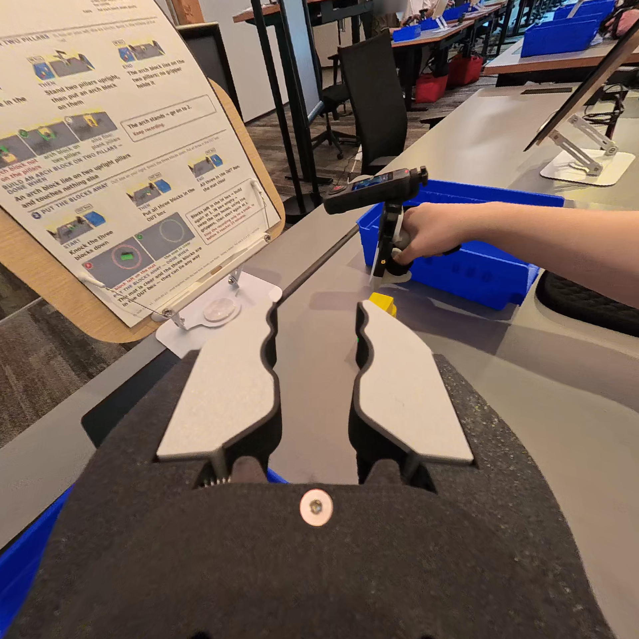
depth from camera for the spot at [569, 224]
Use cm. 27.9 cm
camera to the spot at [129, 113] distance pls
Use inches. 12.4 in
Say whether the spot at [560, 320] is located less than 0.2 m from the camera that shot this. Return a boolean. false
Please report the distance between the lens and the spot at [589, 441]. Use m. 0.304 m
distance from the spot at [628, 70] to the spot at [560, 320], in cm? 150.6 cm
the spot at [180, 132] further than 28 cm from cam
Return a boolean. true
